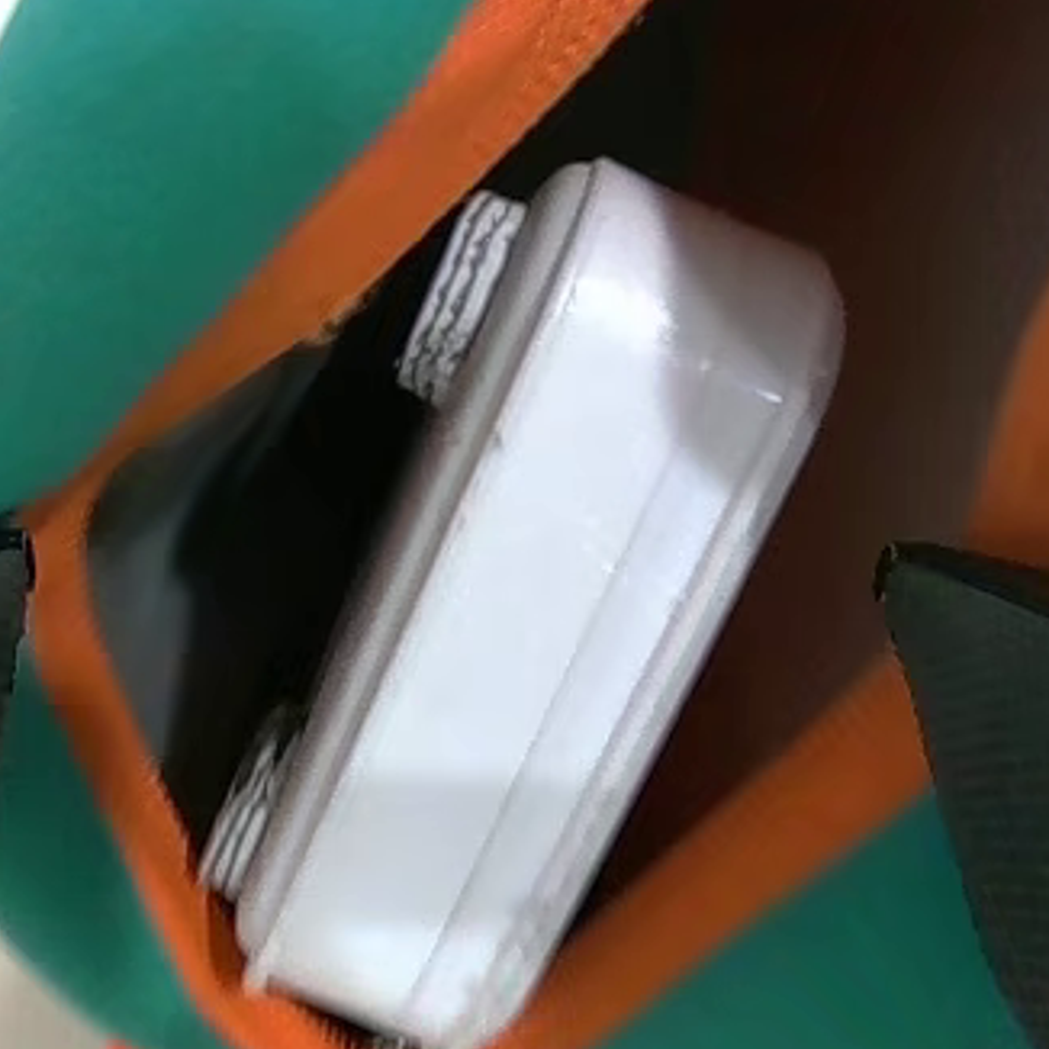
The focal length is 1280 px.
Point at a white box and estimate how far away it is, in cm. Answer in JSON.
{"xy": [580, 600], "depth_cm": 9.9}
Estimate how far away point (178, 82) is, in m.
0.08
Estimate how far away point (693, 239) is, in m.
0.10
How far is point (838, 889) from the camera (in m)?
0.10
